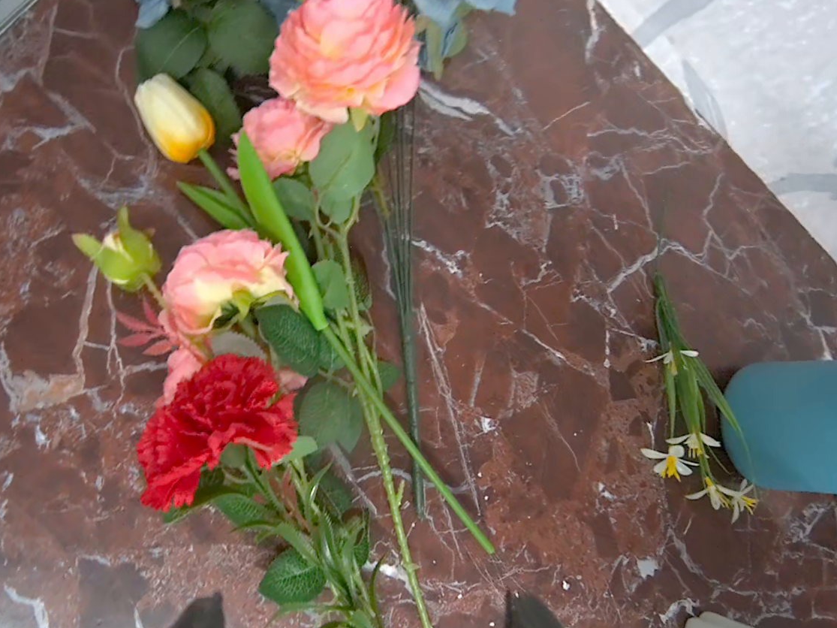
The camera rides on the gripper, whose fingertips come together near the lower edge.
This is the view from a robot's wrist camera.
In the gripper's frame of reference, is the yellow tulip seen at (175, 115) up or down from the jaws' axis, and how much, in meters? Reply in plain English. The gripper's vertical error to the yellow tulip seen at (175, 115), expressed in its own frame, is 0.065 m up.
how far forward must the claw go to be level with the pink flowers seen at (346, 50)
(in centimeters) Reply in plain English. Moving straight along its axis, the tool tip reaches the level of the pink flowers seen at (346, 50) after 20.2 cm.
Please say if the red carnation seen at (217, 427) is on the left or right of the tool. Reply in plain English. The red carnation seen at (217, 427) lies to the gripper's left.
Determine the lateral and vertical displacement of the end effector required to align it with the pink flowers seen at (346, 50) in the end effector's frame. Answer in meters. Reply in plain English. The in-plane displacement from the gripper axis to the pink flowers seen at (346, 50) amounts to 0.009 m left and 0.094 m up.
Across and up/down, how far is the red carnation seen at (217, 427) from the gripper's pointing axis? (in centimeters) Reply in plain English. In the end effector's frame, pointing the fingers straight at the red carnation seen at (217, 427) calls for a shift of 6.0 cm left and 3.4 cm down.
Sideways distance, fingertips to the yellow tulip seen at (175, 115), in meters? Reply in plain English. Taken left-right from the claw, the yellow tulip seen at (175, 115) is located 0.104 m left.
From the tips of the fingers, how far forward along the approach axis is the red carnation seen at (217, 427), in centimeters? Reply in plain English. Along where the gripper points, the separation between its tips and the red carnation seen at (217, 427) is 10.5 cm.
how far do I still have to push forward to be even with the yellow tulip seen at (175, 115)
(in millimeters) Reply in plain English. The approach-axis offset between the TCP and the yellow tulip seen at (175, 115) is 236 mm.
